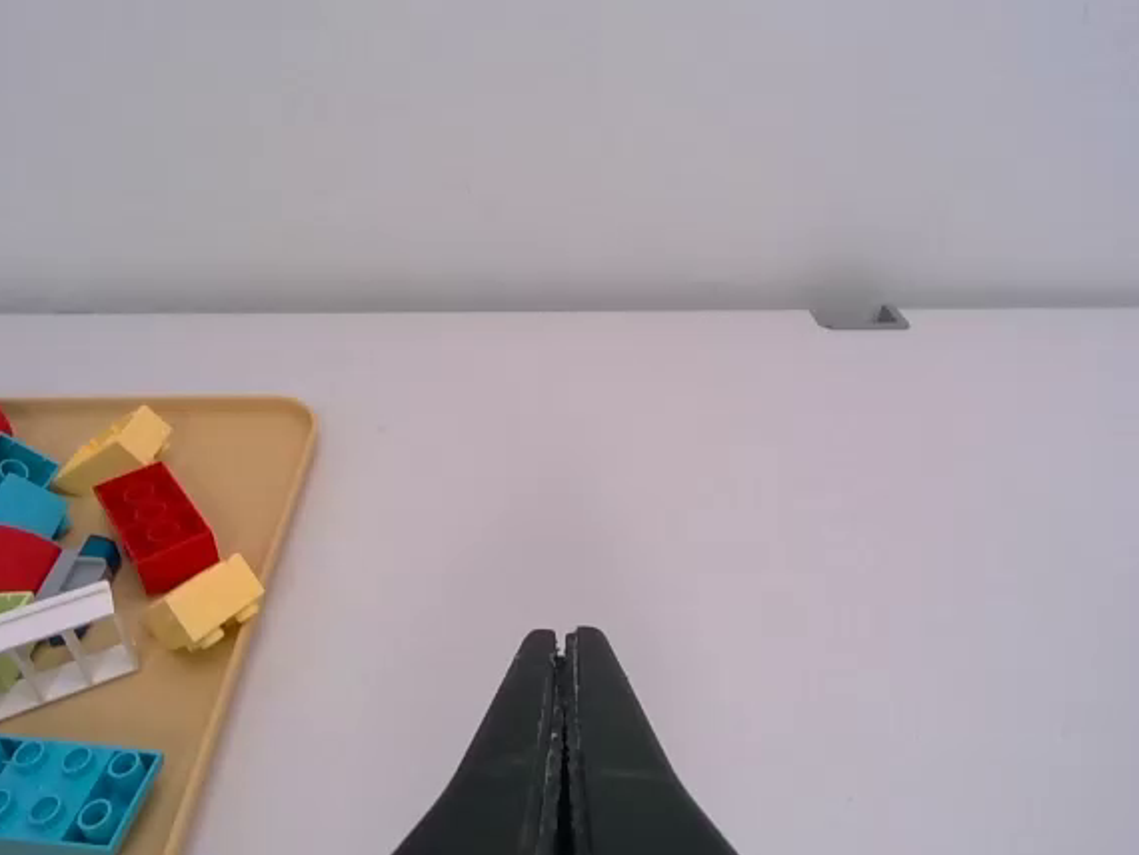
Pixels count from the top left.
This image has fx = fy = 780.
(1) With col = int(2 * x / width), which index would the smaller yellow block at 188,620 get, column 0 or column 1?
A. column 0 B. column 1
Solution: A.
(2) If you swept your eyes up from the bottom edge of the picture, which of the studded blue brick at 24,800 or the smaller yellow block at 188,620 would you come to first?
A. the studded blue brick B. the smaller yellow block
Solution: A.
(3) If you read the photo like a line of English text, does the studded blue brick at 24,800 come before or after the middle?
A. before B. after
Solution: A.
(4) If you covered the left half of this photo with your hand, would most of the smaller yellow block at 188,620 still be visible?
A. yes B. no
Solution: B.
